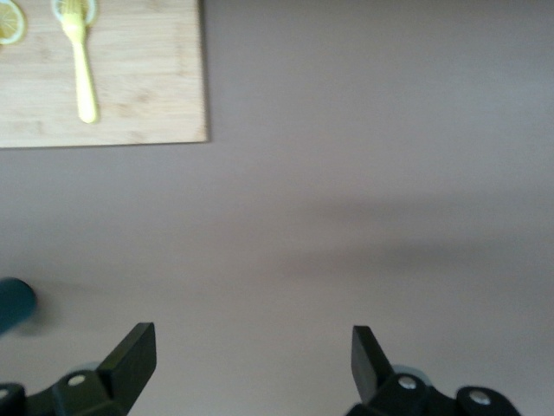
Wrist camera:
### Say whether pixel (484, 379) is located less than 1 meter from the camera that shot this.
a. No
b. Yes
b

### What's the z-distance of pixel (309, 95) from the camera?
a. 0.473 meters
b. 0.936 meters
c. 1.852 meters
a

### How much distance separates the camera from pixel (307, 218)?
a. 0.735 meters
b. 0.505 meters
b

